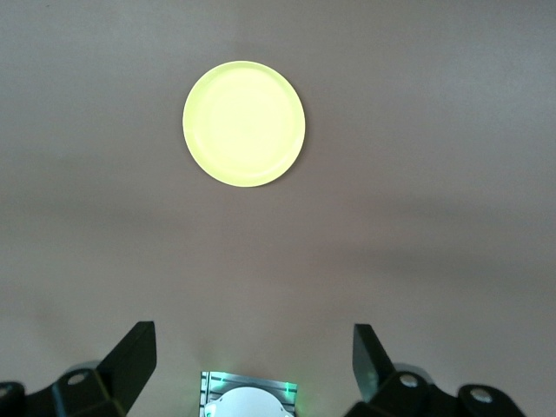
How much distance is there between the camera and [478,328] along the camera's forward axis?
0.600 m

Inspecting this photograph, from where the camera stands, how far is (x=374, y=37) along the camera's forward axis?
1.559 feet

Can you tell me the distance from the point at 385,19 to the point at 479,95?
178 millimetres

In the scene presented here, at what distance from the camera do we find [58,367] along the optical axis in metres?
0.685

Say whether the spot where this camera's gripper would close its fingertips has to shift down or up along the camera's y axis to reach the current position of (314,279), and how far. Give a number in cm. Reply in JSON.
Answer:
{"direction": "down", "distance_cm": 6.2}

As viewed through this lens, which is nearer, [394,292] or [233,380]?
[394,292]

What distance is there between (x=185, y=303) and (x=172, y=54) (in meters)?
0.426

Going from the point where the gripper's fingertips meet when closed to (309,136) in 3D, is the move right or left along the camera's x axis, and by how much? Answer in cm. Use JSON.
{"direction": "right", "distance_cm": 5.6}

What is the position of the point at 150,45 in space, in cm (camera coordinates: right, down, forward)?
(-19.3, -24.5, 49.6)

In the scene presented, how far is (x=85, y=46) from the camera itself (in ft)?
1.647

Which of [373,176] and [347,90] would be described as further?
[373,176]

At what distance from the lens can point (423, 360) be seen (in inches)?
24.68

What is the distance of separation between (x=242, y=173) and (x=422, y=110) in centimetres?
28.9

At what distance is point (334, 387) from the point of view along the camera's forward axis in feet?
2.157

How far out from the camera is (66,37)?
1.640ft

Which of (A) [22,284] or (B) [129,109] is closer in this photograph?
(B) [129,109]

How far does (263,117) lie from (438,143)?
270mm

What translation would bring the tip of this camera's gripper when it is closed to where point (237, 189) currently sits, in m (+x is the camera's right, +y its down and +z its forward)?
(-0.059, -0.093, 0.390)

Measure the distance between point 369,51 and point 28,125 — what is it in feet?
1.806

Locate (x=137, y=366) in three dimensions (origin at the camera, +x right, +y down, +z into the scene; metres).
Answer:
(-0.056, 0.061, 0.130)

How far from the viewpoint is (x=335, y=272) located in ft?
1.919

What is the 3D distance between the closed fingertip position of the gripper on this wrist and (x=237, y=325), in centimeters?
49.7

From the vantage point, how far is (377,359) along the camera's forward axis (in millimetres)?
118

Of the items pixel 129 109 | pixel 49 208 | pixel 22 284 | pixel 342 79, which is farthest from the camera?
pixel 22 284

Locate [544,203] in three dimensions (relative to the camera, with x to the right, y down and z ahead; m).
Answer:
(0.419, -0.010, 0.528)

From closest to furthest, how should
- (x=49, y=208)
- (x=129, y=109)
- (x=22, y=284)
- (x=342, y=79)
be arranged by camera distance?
(x=342, y=79) < (x=129, y=109) < (x=49, y=208) < (x=22, y=284)

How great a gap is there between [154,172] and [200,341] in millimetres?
334
